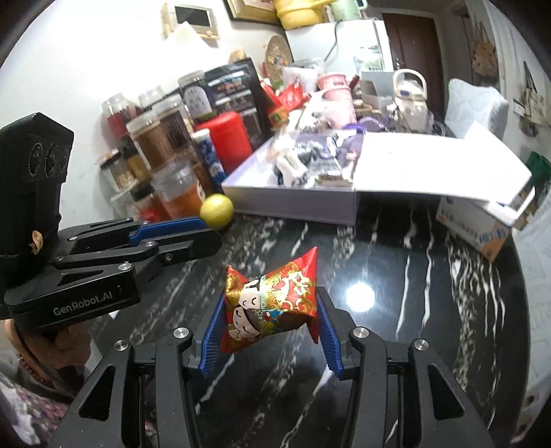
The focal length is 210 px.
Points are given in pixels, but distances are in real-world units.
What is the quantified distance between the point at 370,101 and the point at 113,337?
828 millimetres

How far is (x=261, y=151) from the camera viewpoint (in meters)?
0.443

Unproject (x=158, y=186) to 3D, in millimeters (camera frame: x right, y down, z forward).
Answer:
(-194, -83, 322)

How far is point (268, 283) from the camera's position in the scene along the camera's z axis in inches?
4.08

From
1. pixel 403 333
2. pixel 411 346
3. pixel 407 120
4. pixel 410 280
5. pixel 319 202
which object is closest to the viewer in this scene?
pixel 411 346

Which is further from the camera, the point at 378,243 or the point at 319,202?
the point at 319,202

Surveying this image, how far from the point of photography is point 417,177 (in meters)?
0.221

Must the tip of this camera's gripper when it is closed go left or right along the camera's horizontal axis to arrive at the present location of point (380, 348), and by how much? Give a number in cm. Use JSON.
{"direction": "right", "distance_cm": 3.9}

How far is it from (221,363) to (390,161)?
34.6 centimetres

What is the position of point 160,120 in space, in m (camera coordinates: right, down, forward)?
(-0.197, -0.203, 0.300)

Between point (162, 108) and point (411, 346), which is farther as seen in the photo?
point (162, 108)

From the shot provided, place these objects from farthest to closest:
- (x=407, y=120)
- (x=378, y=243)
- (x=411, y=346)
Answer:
(x=407, y=120), (x=378, y=243), (x=411, y=346)

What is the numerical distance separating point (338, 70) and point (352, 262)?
1031mm

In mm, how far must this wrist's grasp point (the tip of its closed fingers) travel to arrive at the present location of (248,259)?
167

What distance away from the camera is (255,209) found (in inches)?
13.95

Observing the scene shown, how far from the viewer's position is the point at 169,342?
0.220 feet

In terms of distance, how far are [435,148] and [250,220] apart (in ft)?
1.156

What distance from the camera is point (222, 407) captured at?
0.508 feet

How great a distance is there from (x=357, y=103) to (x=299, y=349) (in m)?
0.692

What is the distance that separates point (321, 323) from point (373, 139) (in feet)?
1.239

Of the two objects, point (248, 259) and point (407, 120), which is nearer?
point (248, 259)

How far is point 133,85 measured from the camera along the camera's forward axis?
1.116ft

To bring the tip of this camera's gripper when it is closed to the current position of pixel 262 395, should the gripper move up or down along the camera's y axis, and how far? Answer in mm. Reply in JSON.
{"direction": "down", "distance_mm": 115}

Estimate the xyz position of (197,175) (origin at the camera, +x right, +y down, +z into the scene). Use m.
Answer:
(-0.144, -0.116, 0.387)

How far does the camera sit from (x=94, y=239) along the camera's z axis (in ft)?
0.378

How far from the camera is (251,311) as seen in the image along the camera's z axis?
0.098 metres

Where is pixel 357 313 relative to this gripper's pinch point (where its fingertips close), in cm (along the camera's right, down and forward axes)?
(8.9, 4.5, 6.8)
